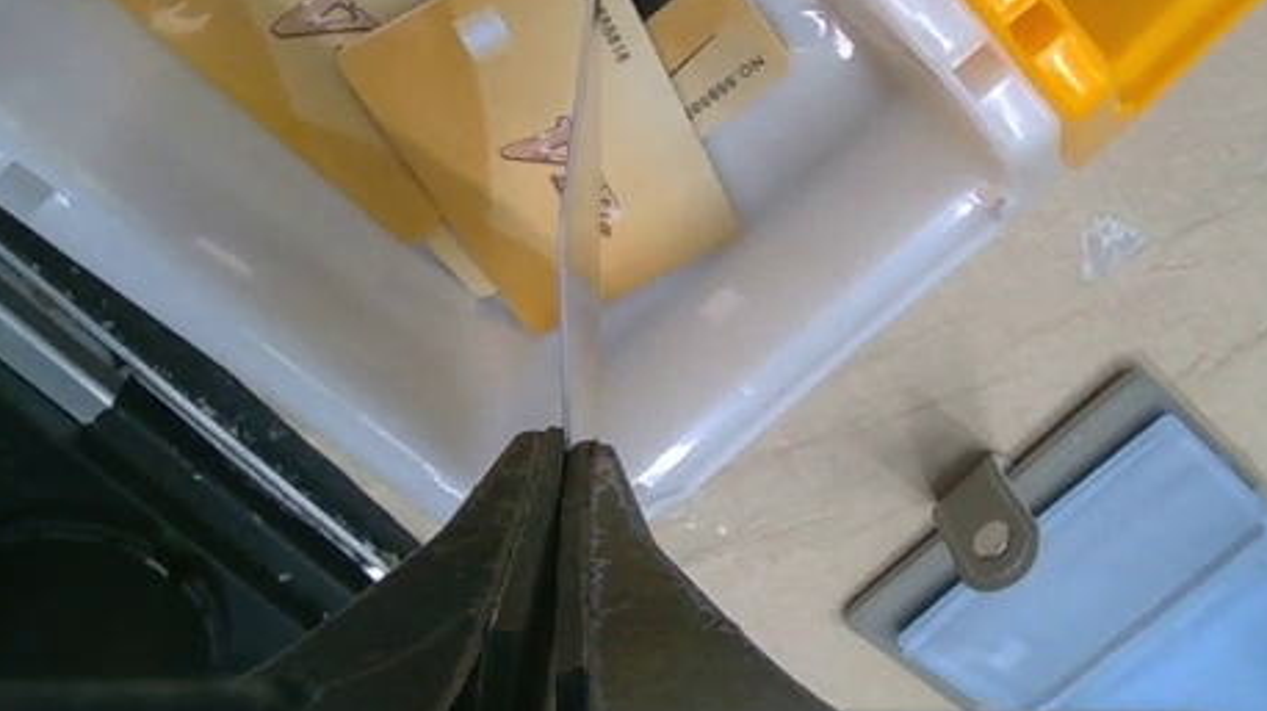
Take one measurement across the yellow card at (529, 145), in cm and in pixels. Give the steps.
Actual span ≈ 5.3 cm
Edge pixels: (433, 193), (666, 77)
Apparent span = √((666 − 433)² + (193 − 77)²) = 260 px
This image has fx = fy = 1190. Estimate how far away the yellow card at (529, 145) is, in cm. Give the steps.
Depth = focal length × actual span ÷ apparent span = 1190 × 5.3 ÷ 260 = 24.3 cm
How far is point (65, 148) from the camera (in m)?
0.17
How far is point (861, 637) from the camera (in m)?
0.33
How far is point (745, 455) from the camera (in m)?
0.30
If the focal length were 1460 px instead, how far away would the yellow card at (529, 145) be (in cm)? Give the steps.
Depth = focal length × actual span ÷ apparent span = 1460 × 5.3 ÷ 260 = 29.8 cm
